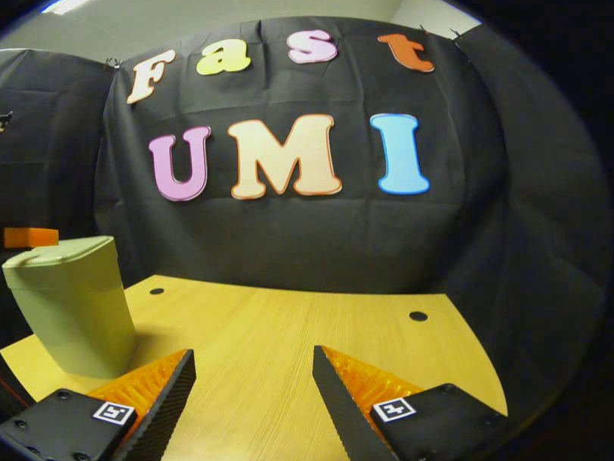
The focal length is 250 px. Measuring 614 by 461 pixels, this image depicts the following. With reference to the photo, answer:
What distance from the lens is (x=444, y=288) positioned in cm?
73.7

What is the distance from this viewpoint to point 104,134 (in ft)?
2.81

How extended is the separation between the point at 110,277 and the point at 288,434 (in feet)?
1.39

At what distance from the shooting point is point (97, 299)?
0.27 metres

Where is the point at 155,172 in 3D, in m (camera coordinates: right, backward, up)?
(-0.551, -0.800, 0.273)

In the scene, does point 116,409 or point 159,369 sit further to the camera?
point 159,369

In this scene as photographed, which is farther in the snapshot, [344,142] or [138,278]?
[138,278]

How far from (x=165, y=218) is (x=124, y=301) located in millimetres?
518

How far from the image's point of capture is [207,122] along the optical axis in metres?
0.76

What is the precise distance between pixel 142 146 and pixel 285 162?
0.61 meters

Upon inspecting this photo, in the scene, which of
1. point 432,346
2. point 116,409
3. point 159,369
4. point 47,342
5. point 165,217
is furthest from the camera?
point 165,217

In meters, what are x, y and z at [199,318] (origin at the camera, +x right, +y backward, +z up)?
(-0.269, -0.557, -0.254)

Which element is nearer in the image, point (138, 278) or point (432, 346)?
point (432, 346)

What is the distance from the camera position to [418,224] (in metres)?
0.71

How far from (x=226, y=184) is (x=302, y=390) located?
697 mm

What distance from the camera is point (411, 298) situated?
0.71m

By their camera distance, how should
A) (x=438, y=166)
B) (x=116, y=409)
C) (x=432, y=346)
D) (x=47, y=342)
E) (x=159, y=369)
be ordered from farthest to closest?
(x=438, y=166), (x=432, y=346), (x=47, y=342), (x=159, y=369), (x=116, y=409)

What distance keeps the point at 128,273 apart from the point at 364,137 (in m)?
1.15

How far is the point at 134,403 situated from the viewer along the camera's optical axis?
5.8cm

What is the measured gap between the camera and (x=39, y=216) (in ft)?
1.92

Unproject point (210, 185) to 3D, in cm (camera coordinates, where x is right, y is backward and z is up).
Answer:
(-31.4, -78.3, 18.1)

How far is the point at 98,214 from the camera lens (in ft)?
2.95

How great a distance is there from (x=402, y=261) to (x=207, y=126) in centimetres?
81.6
